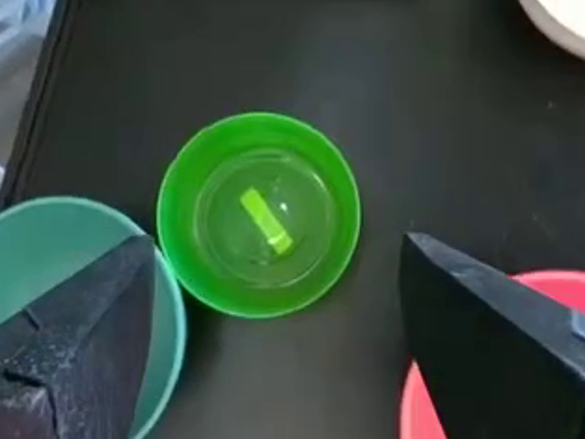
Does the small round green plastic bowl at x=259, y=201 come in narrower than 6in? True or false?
True
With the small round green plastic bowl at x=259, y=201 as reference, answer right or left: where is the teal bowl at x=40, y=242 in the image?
left
